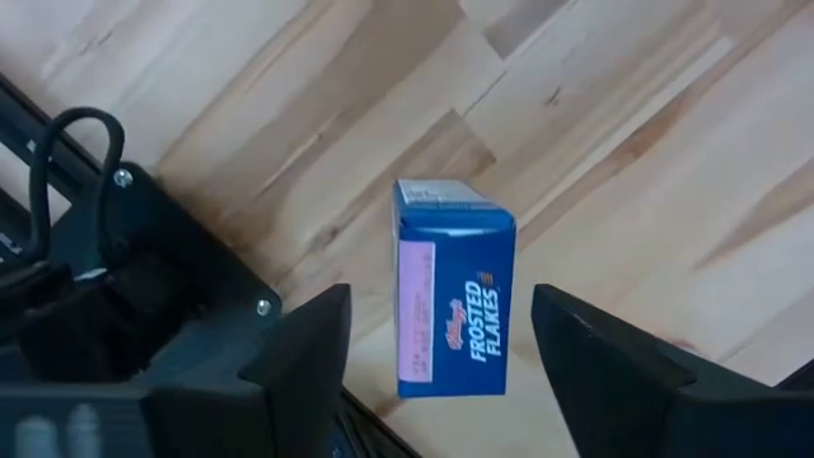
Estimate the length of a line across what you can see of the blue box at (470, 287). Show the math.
Physical size ≈ 4.2 cm
Edge pixels: (395, 289), (512, 286)
Apparent size = sqrt((512 - 395)^2 + (289 - 286)^2) = 117 px
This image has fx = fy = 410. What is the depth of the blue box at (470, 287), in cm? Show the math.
Depth = focal length * physical size / apparent size = 410 * 4.2 / 117 = 14.7 cm
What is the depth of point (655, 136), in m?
0.26
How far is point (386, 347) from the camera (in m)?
0.29
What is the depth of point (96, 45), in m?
0.23
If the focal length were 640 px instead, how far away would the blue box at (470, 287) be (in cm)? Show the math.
Depth = focal length * physical size / apparent size = 640 * 4.2 / 117 = 23.0 cm
